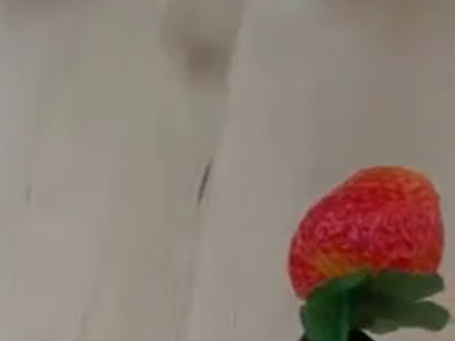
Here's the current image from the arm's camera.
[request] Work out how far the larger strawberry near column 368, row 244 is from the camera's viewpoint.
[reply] 10 cm
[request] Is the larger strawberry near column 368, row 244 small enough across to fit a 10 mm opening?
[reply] nope
